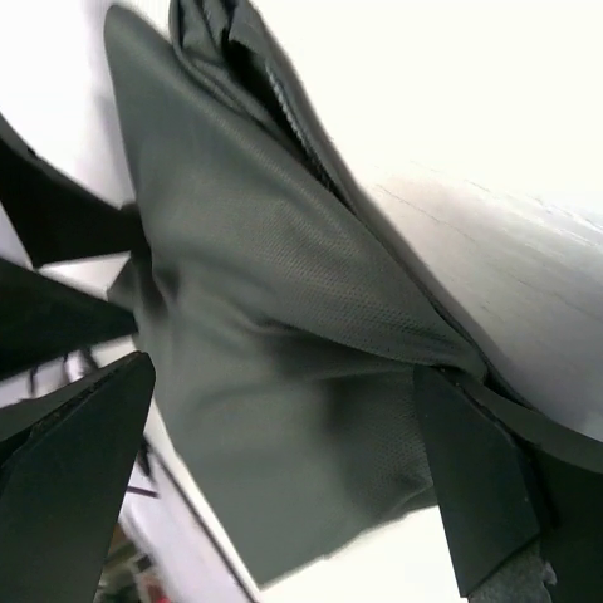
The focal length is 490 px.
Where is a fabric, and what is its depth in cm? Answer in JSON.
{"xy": [285, 329], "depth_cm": 17.4}
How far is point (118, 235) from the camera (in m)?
0.287
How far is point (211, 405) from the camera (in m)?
0.222
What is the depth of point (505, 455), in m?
0.086
